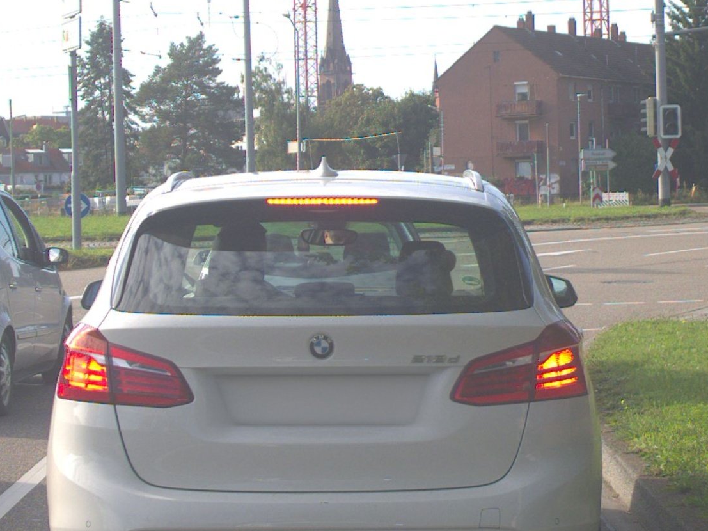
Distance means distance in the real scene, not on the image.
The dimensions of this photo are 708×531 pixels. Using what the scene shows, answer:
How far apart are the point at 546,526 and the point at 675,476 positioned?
394cm

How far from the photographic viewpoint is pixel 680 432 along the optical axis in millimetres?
11612

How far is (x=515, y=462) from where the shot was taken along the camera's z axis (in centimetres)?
651

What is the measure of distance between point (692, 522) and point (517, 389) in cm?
275

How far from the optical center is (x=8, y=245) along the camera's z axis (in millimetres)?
14399

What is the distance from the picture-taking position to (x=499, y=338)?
256 inches

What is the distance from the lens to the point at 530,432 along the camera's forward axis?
21.4 ft

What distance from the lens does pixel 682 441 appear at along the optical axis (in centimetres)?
1138

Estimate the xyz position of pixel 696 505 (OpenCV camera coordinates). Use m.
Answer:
(1.48, 1.04, 9.53)

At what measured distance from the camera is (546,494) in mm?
6515

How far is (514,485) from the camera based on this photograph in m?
6.53

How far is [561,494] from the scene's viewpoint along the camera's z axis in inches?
257

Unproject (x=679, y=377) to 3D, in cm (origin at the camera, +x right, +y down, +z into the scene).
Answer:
(220, 75, 1484)

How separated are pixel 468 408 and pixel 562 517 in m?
0.42

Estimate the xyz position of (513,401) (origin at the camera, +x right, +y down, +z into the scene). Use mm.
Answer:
(478, 404, 6574)

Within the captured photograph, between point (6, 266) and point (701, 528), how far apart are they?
6.53 meters

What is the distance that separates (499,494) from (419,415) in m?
0.33

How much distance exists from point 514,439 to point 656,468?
440 cm
